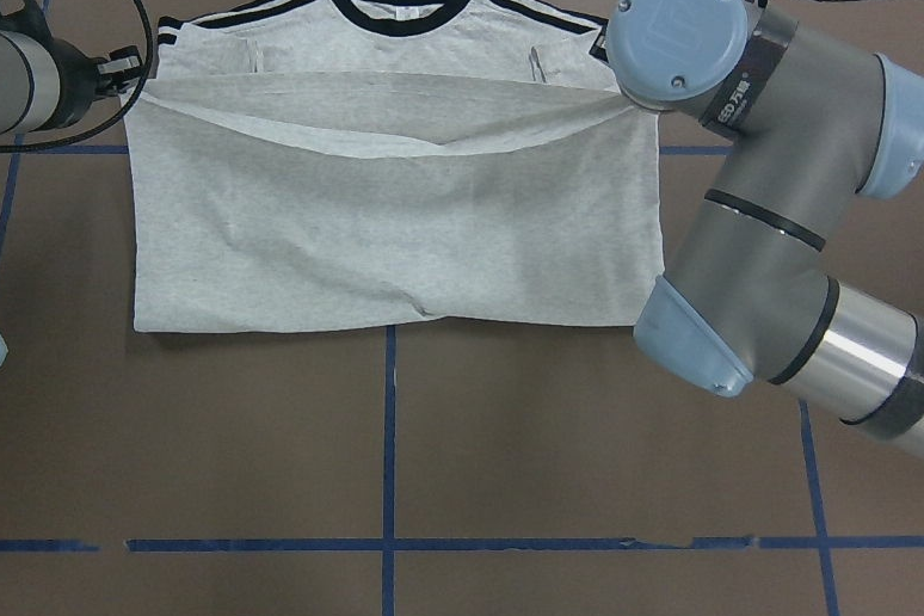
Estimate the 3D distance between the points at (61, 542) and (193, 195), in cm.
35.0
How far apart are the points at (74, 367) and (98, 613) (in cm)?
22.7
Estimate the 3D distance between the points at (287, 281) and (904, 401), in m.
0.55
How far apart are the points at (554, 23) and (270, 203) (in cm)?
38.2
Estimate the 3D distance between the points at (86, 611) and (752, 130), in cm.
66.8
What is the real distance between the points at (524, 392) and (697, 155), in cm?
32.4
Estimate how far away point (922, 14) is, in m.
0.97
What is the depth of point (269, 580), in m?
0.74
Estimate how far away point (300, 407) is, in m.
0.80
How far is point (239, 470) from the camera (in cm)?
78.1
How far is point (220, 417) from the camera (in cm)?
79.4
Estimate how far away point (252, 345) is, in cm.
82.4
